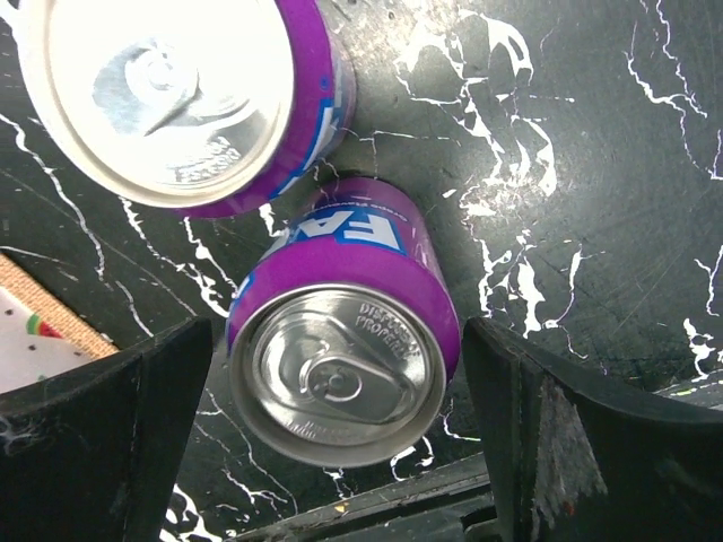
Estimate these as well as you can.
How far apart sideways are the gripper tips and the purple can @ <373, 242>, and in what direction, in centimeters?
right: 1.1 cm
